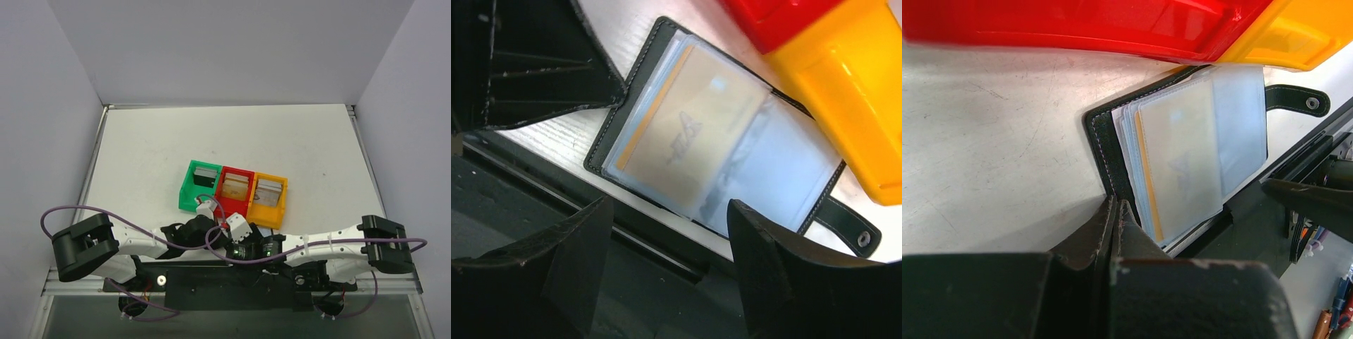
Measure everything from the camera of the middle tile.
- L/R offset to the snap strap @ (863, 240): right: 4.7 inches
